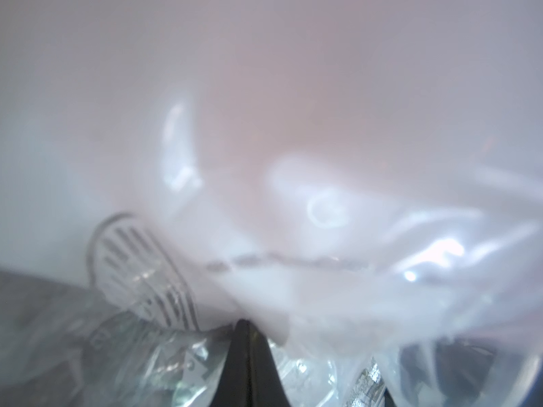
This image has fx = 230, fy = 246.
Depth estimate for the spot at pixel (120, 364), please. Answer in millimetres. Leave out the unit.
68
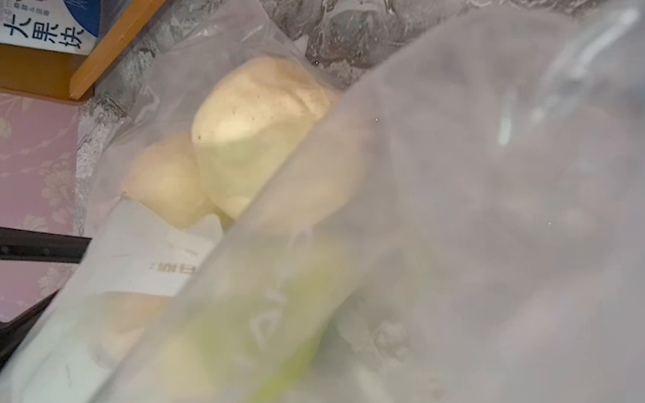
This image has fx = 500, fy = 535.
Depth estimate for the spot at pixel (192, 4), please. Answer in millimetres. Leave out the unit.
376
